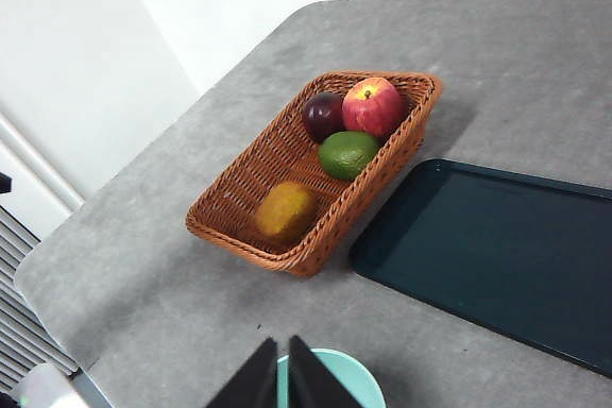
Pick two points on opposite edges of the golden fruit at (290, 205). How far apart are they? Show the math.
Actual span: about 7.0 cm
Edges: (268, 238), (305, 185)
Span in the image = sqrt((305 - 268)^2 + (238 - 185)^2) = 65 px
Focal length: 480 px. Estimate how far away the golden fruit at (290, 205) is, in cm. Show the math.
Distance = focal length * actual span / span in the image = 480 * 7.0 / 65 = 51.7 cm
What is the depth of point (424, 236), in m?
0.47
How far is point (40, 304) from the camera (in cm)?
67.5
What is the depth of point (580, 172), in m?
0.44
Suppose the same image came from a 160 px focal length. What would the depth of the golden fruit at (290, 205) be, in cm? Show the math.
Distance = focal length * actual span / span in the image = 160 * 7.0 / 65 = 17.2 cm
